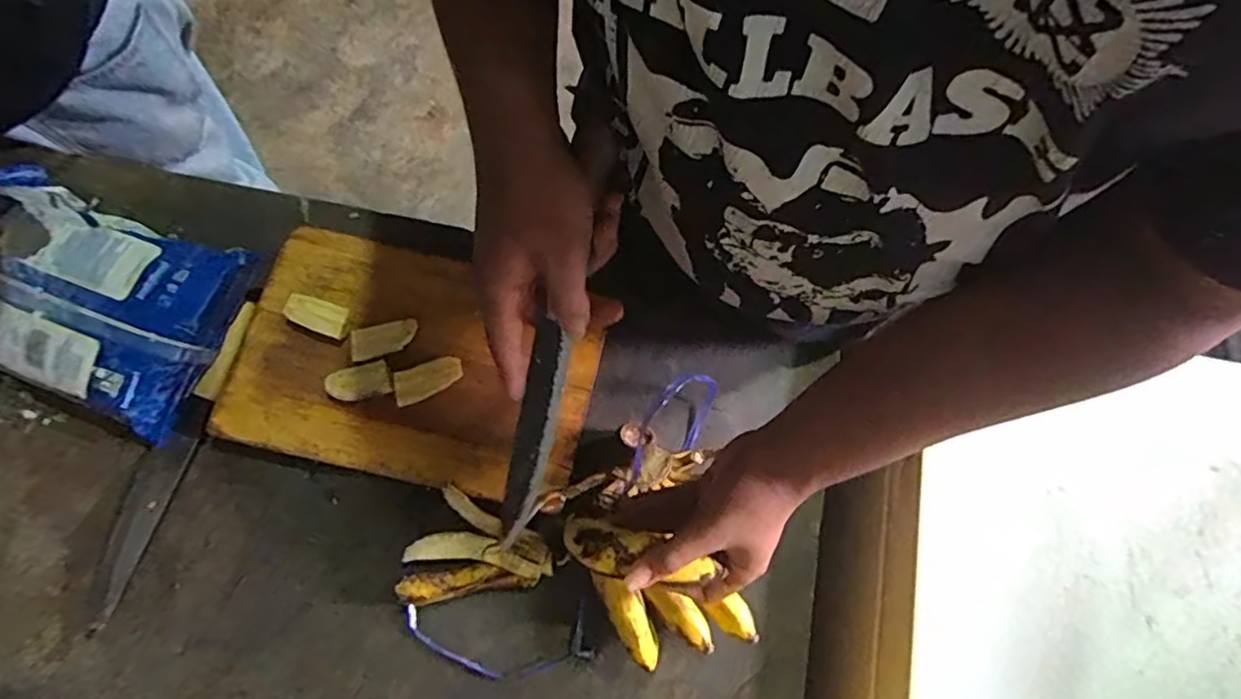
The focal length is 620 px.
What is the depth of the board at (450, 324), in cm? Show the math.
Endpoints: (249, 324), (588, 407)
True size ≈ 29.7 cm
Apparent size = √((588 − 249)² + (407 − 324)²) = 349 px
Depth = focal length × true size ÷ apparent size = 620 × 29.7 ÷ 349 = 52.8 cm
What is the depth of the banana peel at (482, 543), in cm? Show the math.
Endpoints: (400, 560), (554, 560)
True size ≈ 12.6 cm
Apparent size = 554 − 400 = 154 px
Depth = focal length × true size ÷ apparent size = 620 × 12.6 ÷ 154 = 50.7 cm
